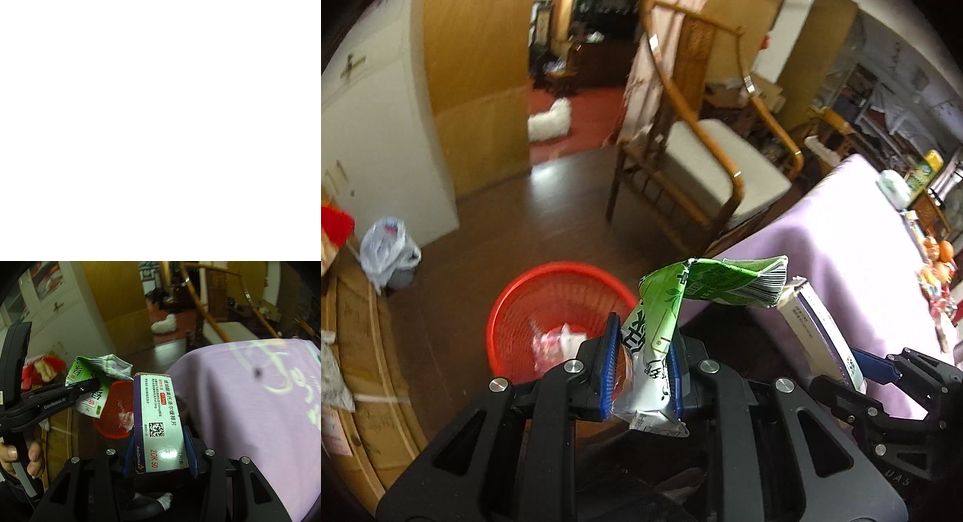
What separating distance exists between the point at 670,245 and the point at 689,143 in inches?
19.40

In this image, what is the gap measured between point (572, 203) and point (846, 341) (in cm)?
119.9

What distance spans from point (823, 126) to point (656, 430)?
8.108 ft

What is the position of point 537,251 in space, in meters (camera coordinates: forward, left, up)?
(0.965, 0.440, 0.025)

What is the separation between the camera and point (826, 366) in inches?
4.29

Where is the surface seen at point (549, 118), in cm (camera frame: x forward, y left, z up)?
(167.3, 75.4, 111.9)

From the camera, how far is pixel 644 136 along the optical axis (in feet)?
2.402

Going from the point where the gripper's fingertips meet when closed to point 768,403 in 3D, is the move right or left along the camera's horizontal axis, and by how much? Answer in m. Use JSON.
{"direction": "right", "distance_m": 0.039}

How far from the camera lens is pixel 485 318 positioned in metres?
0.740

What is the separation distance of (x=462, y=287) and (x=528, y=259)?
1.005 feet

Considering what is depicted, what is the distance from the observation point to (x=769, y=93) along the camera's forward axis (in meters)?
1.652

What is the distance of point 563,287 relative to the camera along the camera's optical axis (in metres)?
0.363

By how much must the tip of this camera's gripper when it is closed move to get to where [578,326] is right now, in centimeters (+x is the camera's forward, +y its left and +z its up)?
(31.6, 12.2, -9.8)

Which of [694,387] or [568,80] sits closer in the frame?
[694,387]

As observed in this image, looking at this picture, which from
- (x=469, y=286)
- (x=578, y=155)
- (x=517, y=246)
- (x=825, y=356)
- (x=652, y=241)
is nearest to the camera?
(x=825, y=356)

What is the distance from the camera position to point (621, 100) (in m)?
2.462

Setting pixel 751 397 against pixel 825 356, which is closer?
pixel 751 397

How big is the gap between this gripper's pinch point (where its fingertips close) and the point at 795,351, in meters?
0.202

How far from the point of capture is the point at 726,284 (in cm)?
9.9

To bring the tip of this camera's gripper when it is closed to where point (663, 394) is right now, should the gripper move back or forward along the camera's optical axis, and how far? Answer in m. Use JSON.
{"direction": "back", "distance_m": 0.054}

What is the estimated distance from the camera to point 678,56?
0.634 meters

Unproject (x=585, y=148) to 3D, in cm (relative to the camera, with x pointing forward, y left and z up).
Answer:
(175.1, 44.6, 84.6)

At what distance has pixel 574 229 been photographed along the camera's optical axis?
1.074 metres

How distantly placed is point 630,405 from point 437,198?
1100 mm

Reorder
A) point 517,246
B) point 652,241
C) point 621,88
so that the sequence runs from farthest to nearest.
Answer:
point 621,88, point 652,241, point 517,246

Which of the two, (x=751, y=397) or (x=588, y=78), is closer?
(x=751, y=397)

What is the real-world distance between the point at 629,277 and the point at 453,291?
0.728 metres
